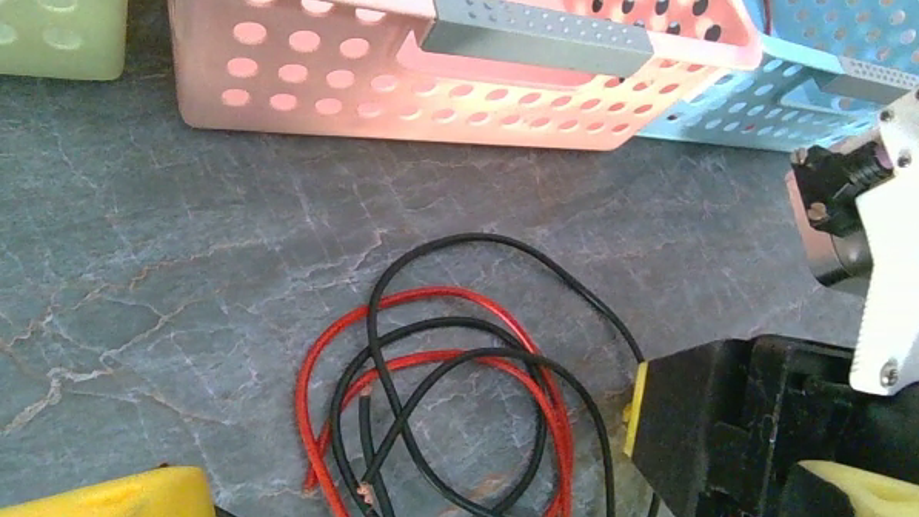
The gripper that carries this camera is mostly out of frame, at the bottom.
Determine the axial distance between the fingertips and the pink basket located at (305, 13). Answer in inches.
4.1 in
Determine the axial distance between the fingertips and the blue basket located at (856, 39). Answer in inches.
13.9 in
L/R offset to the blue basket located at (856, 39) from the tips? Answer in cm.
23.5 cm right
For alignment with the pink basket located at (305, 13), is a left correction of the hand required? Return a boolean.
True
